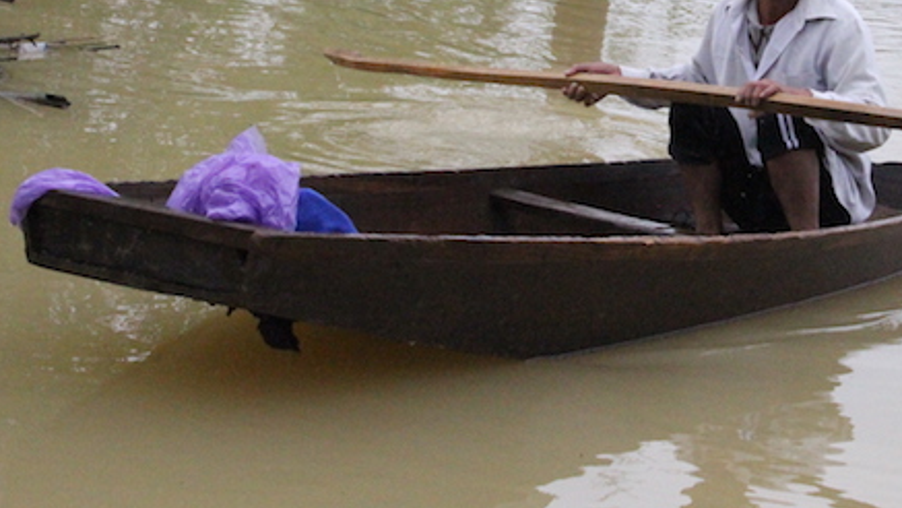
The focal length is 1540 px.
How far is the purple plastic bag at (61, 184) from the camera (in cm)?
319.9
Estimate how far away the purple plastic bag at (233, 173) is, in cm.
335.2
